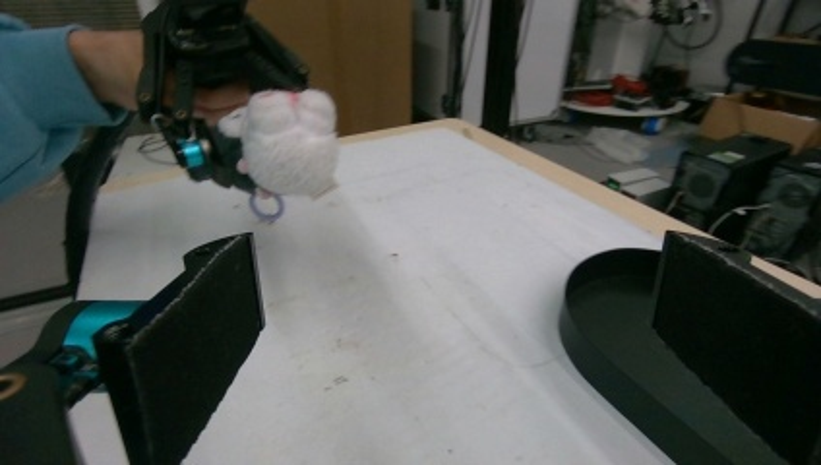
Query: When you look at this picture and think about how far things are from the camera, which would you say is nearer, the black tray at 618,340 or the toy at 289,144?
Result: the toy
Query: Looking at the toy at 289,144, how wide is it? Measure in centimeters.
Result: 4.7 centimeters
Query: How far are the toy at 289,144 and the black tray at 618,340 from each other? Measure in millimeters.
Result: 260 millimeters
